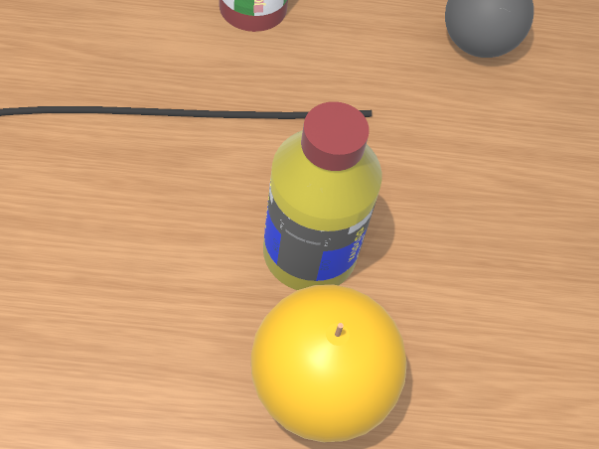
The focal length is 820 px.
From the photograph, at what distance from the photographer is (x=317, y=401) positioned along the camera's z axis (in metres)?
0.369

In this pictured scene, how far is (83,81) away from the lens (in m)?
0.522

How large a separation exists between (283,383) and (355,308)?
1.89 inches

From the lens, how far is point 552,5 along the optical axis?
59.4 centimetres

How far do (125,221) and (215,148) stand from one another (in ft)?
0.240

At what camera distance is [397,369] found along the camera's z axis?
15.10 inches

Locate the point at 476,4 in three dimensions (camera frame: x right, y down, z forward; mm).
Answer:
(111, -138, 519)

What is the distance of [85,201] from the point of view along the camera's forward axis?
478 mm

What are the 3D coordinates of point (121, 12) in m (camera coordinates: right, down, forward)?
(-0.121, -0.144, 0.555)

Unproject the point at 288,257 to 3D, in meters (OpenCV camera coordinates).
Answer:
(-0.006, 0.018, 0.435)

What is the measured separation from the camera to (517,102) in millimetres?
545

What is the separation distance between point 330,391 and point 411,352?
94mm

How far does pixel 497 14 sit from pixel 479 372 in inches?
8.80

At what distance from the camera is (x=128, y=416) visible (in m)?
0.417

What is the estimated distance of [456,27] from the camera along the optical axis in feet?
1.749

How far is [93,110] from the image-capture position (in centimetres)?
50.7
